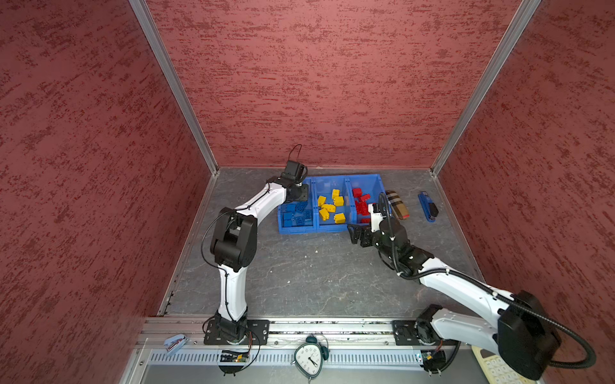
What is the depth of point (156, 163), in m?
0.827
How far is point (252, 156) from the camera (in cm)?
121.7
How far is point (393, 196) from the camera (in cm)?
108.2
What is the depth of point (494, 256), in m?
0.868
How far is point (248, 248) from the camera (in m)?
0.545
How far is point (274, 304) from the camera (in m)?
0.819
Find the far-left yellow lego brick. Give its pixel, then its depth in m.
(330, 208), 1.052 m
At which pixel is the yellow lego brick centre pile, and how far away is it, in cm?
(338, 201), 106.5 cm
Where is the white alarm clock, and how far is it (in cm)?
(311, 351), 69.3 cm
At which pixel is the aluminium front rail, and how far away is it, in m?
(165, 342), 0.721 m
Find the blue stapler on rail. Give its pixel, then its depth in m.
(171, 344), 0.728 m
